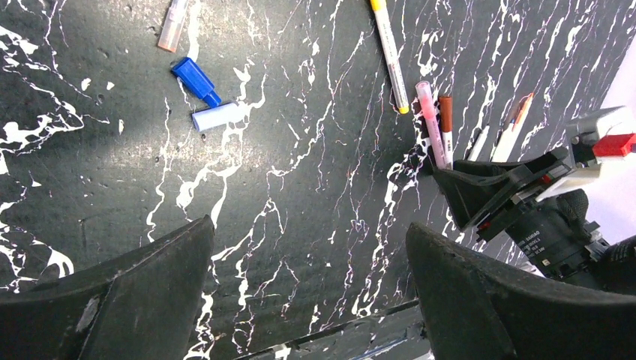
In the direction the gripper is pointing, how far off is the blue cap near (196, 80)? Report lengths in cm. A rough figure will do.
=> 10 cm.
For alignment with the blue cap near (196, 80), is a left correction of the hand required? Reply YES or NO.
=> YES
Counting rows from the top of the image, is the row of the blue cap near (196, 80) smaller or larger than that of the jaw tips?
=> Smaller.
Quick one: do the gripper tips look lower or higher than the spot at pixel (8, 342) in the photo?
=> Higher.
